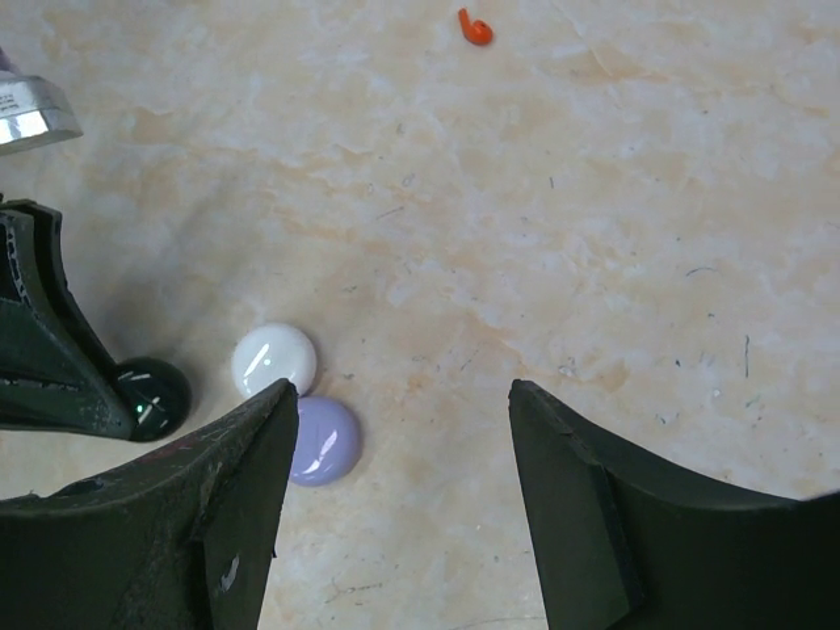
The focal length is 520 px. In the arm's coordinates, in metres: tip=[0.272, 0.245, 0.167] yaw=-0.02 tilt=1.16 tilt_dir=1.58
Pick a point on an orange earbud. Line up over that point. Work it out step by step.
Orange earbud: at (477, 32)
Spot straight below the gripper: (428, 429)
Gap right in the picture ≈ 0.035 m
Gap up in the picture ≈ 0.261 m
Picture right, in the arm's axes = (cos(yaw), sin(yaw)) = (cos(-0.02), sin(-0.02)) = (1.000, -0.020)
Picture up, in the arm's axes = (-sin(yaw), cos(yaw)) = (0.020, 1.000)
Move = gap right × picture right + gap up × picture up = 0.035 × (1.000, -0.020) + 0.261 × (0.020, 1.000) = (0.040, 0.260) m
New position = tip + move = (0.272, 0.245) + (0.040, 0.260) = (0.312, 0.505) m
Length of the move = √(0.040² + 0.260²) = 0.263 m
Lined up already (within 0.02 m)? 0.263 ≥ 0.02, so no
